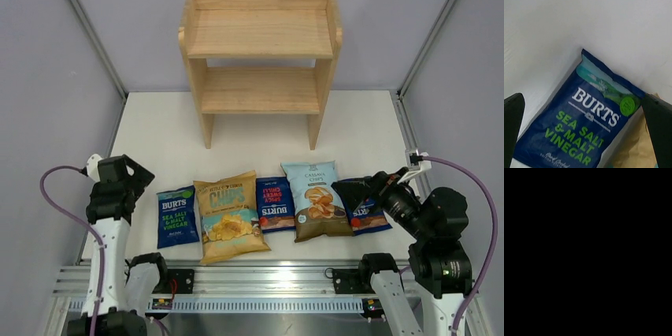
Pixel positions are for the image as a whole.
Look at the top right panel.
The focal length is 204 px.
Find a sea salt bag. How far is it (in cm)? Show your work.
Location: (576, 129)
Edge pixels: (549, 104), (611, 143)
Span in the image = sqrt((611 - 549)^2 + (143 - 104)^2) = 73 px
Physical span: about 11.3 cm
Depth = focal length * physical span / span in the image = 204 * 11.3 / 73 = 31.6 cm
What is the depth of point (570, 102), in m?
0.294
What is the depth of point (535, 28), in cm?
30.0
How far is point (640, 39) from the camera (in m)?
0.353
